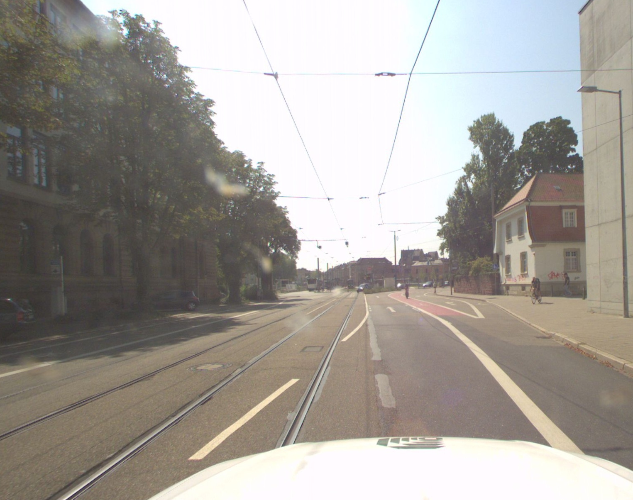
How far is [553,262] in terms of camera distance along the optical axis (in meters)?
29.6

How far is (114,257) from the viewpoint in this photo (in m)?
33.1

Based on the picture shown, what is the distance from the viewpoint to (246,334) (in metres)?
13.1

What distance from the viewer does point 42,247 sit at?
26.5 metres

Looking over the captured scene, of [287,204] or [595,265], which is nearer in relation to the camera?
[595,265]

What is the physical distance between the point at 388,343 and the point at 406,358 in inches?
75.7

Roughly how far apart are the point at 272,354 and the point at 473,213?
46.8 meters

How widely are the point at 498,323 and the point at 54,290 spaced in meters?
21.5

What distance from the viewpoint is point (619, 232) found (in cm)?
1382

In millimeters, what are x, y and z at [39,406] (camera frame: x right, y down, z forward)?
(-3525, 2068, 6083)

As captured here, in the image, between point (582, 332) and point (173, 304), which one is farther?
point (173, 304)

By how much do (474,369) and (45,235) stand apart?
26863mm

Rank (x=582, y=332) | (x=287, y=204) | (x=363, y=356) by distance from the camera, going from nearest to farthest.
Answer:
(x=363, y=356) → (x=582, y=332) → (x=287, y=204)

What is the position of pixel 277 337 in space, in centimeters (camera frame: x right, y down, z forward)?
(-98, 248, 1188)

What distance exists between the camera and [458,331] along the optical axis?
12011 mm

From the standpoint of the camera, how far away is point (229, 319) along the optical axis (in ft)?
65.0

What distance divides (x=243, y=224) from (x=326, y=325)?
31408mm

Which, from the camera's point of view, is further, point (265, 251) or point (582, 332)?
point (265, 251)

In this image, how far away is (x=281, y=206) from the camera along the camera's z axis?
42531 mm

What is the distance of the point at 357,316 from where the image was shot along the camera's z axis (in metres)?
18.1

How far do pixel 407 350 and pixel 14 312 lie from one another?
13.5 m

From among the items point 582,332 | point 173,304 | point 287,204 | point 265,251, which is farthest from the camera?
point 265,251

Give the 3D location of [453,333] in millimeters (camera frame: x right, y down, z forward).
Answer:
(4221, 2525, 11618)
